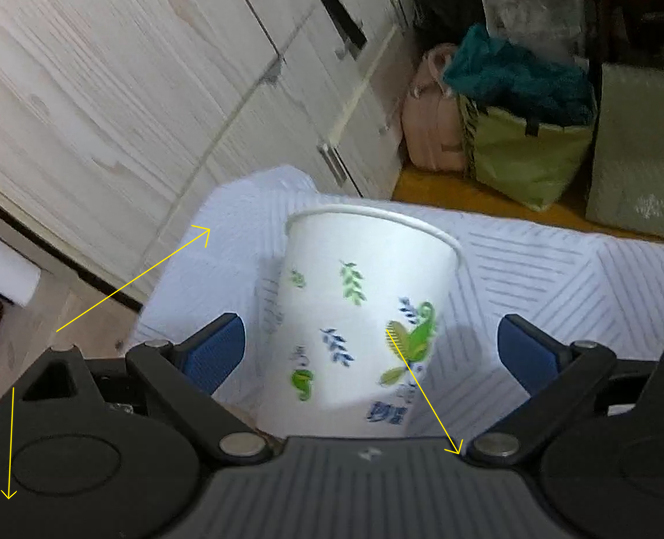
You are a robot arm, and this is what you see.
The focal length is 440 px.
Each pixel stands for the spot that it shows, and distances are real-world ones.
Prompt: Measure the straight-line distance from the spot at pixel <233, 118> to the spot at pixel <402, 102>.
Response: 52.1 cm

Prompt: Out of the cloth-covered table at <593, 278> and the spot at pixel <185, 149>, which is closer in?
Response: the cloth-covered table at <593, 278>

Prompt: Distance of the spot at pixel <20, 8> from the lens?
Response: 25.6 cm

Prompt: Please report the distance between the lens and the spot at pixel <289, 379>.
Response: 13.5 cm

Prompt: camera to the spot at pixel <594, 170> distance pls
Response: 69.1 cm

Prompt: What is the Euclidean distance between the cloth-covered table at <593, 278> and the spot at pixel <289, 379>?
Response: 12.9 cm

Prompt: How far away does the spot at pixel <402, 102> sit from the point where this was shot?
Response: 92.0 cm

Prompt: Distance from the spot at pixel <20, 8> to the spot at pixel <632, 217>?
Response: 100.0 cm

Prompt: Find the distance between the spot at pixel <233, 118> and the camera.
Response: 52.7 cm

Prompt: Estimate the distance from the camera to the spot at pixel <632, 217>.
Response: 71.2 cm

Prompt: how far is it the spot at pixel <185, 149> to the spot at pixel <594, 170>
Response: 70.0 cm

